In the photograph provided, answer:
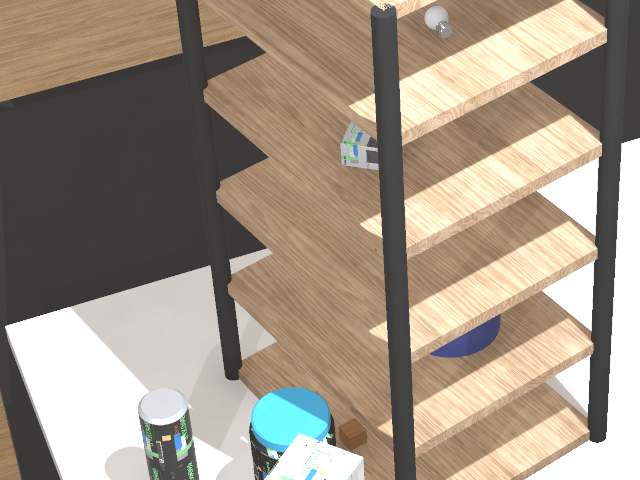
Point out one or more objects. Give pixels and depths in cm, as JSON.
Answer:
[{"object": "bulb", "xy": [438, 20], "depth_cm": 180.7}, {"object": "jar", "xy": [286, 424], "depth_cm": 201.8}]

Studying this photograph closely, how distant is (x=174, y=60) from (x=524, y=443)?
65.8 centimetres

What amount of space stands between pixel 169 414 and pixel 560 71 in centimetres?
87.4

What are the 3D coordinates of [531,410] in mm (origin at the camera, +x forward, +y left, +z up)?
(2194, -235, -189)

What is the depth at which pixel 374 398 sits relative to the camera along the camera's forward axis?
6.679 feet

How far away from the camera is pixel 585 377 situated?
2247mm

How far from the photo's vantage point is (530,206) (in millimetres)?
2041

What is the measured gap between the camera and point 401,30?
5.996 feet

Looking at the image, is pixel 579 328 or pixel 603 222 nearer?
pixel 603 222

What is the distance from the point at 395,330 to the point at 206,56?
2.283 feet

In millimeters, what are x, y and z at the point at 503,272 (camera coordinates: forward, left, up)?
(1969, -183, -32)

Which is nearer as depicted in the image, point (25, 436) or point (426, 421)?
point (426, 421)

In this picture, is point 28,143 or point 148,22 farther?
point 148,22

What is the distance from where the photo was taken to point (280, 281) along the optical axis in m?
2.178

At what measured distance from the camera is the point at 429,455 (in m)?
2.153

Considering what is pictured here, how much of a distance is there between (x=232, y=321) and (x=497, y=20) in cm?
55.3

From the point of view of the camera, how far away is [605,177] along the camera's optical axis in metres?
1.921

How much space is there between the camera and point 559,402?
7.218 feet
